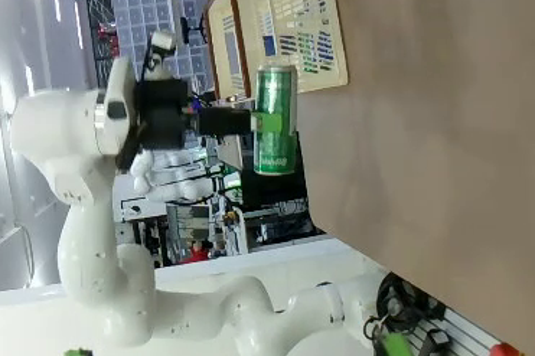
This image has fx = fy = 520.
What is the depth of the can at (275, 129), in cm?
62.9
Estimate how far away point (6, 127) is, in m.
4.114
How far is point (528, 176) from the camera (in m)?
0.469
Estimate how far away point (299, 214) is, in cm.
405.1
